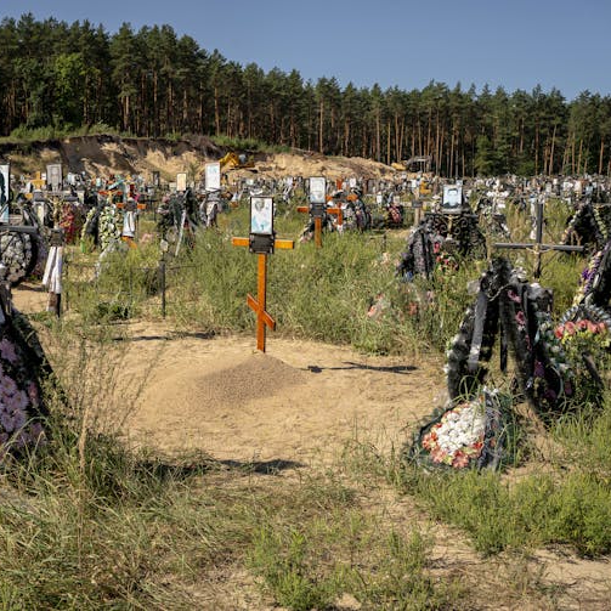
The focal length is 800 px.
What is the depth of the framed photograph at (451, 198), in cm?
950.8
